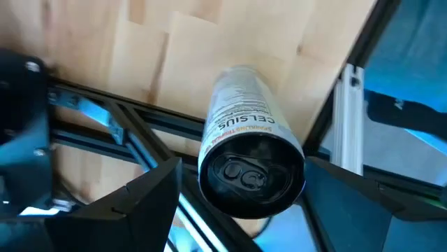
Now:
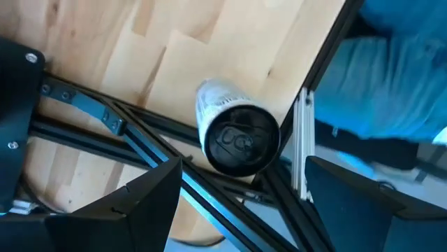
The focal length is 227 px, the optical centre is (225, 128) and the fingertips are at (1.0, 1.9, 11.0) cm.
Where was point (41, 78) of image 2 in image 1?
[47, 87]
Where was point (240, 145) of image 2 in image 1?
[249, 182]
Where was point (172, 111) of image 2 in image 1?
[187, 106]
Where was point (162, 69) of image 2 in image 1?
[169, 59]
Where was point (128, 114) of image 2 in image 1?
[133, 118]
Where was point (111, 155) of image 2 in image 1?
[129, 158]
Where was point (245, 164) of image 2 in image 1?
[257, 203]
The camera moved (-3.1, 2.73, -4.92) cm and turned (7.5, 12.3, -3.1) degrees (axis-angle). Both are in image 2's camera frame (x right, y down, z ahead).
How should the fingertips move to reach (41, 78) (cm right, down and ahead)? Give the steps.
In image 1: (47, 87)
Lens distortion: small
With the camera's turn undone = (47, 87) rotated by (-7.5, -12.3, 3.1) degrees = (-42, 98)
Parallax in x = -42 - 41 = -83 px
Pixels from centre = -42 - 225 = -267 px
Depth = (focal length · move right - pixels from centre · move ahead) / parallax = (227 · (-3.1) - (-267) · (-4.92)) / (-83) = (-703.7 - 1313.64) / (-83) = -2017.34 / (-83) = 24.3 cm
Right of the camera ≈ -19.9 cm
Down from the camera ≈ -5.3 cm
Offset = (right, down, depth) - fingertips = (-19.9, -5.3, 24.3) - (1.0, 1.9, 11.0) = (-20.9, -7.2, 13.3) cm
Between the fingers? no
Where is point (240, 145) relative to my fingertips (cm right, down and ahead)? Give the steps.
In image 1: (249, 182)
Lens distortion: small
With the camera's turn undone = (249, 182) rotated by (-7.5, -12.3, 3.1) degrees = (196, 215)
Parallax in y = 215 - 145 = 70 px
Pixels from centre = 215 - 128 = 87 px
Depth = (focal length · move down - pixels from centre · move ahead) / parallax = (227 · 2.73 - 87 · (-4.92)) / 70 = (619.71 - (-428.04)) / 70 = 1047.75 / 70 = 15.0 cm
Right of the camera = (x - centre x) · depth / focal length = (240 - 225) · 15.0 / 227 = 1.0 cm
Down from the camera = (y - centre y) · depth / focal length = (145 - 128) · 15.0 / 227 = 1.1 cm
Offset = (right, down, depth) - fingertips = (1.0, 1.1, 15.0) - (1.0, 1.9, 11.0) = (0.0, -0.8, 4.0) cm
Between the fingers? no
